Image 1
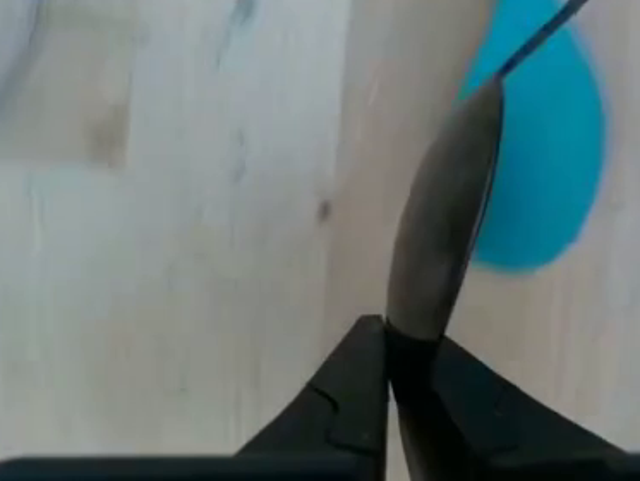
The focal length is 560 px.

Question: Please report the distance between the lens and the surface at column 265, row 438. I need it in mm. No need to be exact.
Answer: Roughly 62 mm from the viewpoint.

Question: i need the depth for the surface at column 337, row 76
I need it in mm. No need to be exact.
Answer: Roughly 124 mm.

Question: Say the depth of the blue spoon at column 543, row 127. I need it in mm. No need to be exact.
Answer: 126 mm from the camera.

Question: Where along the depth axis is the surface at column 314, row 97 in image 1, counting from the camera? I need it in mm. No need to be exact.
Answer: Approximately 124 mm.

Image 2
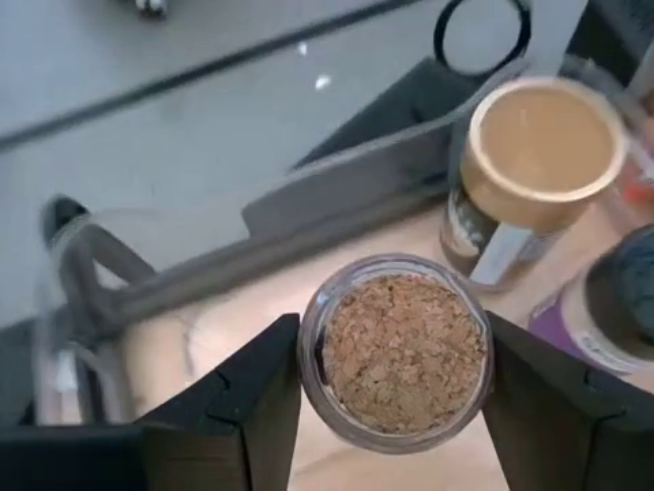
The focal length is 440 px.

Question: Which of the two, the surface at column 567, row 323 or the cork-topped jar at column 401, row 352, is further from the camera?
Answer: The surface at column 567, row 323 is the farther one.

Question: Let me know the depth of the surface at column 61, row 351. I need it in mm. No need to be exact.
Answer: 251 mm from the camera.

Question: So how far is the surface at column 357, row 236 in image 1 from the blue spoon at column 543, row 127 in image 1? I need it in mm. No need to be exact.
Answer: Straight line: 49 mm.

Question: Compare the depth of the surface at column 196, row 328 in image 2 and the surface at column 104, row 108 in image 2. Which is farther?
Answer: The surface at column 104, row 108 in image 2 is the more distant one.

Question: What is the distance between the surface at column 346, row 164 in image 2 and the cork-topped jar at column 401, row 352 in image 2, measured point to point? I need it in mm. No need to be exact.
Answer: Around 184 mm.

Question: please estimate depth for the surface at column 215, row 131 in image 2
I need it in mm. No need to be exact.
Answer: I'd estimate 1354 mm.

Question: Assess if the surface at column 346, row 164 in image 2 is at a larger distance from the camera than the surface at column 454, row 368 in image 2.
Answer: Yes

